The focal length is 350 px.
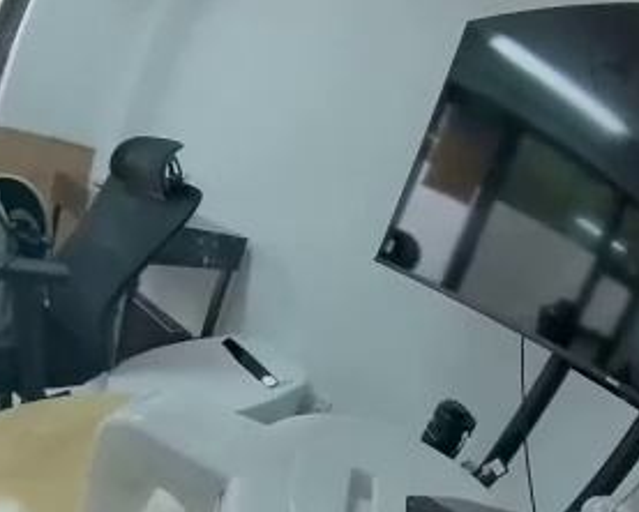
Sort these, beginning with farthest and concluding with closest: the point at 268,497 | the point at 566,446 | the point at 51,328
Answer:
the point at 51,328 > the point at 566,446 > the point at 268,497

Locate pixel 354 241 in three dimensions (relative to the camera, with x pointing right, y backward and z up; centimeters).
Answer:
(11.5, -116.7, 5.1)

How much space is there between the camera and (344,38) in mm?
1275

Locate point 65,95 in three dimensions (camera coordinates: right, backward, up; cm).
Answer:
(-138.5, -166.4, 96.4)

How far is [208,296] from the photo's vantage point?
4.753 ft

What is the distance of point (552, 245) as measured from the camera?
1.831 ft

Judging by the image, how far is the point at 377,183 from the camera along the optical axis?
114.5 cm

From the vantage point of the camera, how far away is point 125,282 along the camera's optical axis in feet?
2.779

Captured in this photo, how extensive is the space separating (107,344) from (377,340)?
81.5 cm

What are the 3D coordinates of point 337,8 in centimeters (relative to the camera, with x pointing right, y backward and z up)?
(8.0, -130.9, 100.3)

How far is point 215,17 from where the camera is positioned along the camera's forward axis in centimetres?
170.2

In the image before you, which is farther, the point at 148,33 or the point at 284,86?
the point at 148,33

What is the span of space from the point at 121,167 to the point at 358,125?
79.1 cm

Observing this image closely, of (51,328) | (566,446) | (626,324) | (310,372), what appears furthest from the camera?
(310,372)

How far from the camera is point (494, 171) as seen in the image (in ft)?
2.254

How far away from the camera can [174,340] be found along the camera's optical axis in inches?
53.86

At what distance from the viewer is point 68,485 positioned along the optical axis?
0.249 m

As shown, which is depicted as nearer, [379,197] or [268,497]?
[268,497]

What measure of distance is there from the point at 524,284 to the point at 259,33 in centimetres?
156.0

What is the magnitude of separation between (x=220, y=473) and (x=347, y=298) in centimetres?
107.8

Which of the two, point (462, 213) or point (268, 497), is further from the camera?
point (462, 213)

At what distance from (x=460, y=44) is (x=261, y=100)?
86.8 centimetres

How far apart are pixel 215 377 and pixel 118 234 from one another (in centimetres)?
51.6
